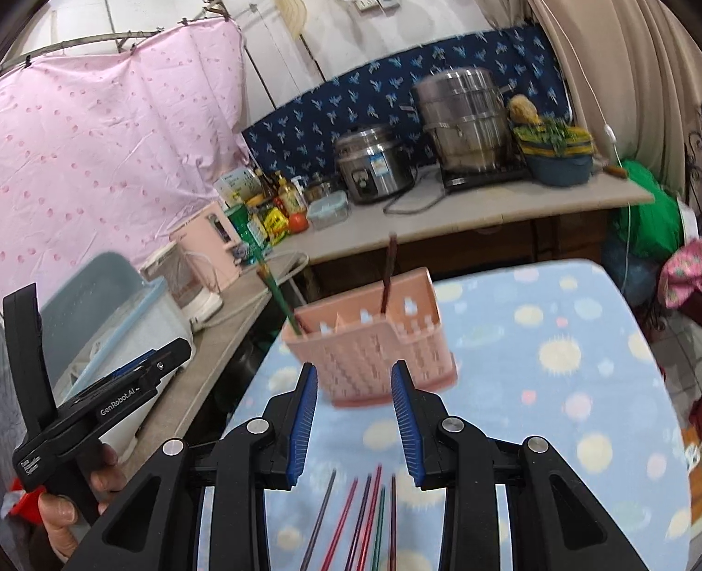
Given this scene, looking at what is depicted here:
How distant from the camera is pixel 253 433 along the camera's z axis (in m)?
0.071

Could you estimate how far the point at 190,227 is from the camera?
0.734 m

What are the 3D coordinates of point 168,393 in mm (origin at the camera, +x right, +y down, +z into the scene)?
(-382, 219, 481)

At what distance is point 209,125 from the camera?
0.988m

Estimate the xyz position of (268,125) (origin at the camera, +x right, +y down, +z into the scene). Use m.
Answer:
(-0.386, -0.757, 1.170)

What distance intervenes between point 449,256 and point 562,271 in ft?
1.326

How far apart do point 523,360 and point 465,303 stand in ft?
0.524

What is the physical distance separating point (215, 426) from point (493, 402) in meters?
0.749

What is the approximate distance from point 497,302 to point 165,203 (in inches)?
39.95

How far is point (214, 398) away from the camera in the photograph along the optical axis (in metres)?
0.771

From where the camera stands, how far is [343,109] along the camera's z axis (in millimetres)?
1058

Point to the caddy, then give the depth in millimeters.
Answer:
(376, 346), 315 millimeters

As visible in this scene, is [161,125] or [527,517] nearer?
[527,517]

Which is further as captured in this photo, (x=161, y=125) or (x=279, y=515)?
(x=161, y=125)

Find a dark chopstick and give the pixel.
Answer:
[388, 276]

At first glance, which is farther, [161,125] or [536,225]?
[161,125]

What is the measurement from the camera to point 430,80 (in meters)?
0.655

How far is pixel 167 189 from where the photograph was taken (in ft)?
2.685

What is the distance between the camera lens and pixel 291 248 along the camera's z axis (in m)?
0.955
